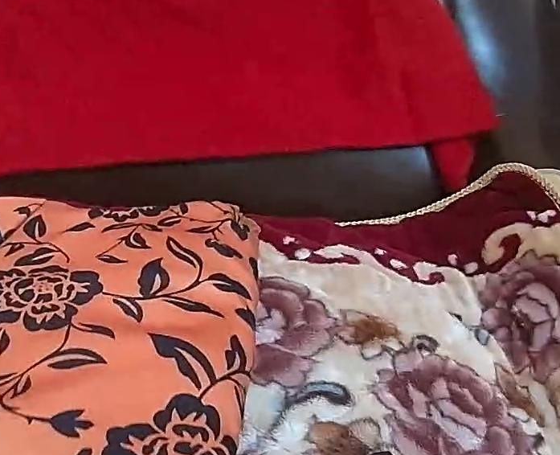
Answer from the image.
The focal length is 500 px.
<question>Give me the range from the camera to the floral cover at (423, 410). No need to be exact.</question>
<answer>Approx. 13 in</answer>
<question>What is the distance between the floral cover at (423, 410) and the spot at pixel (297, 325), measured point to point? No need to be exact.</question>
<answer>Approx. 5 in</answer>
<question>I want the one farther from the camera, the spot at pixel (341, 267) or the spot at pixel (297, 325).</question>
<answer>The spot at pixel (341, 267)</answer>
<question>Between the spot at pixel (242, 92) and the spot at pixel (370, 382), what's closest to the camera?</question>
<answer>The spot at pixel (370, 382)</answer>
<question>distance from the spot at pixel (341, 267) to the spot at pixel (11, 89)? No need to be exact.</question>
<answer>Approx. 16 in</answer>
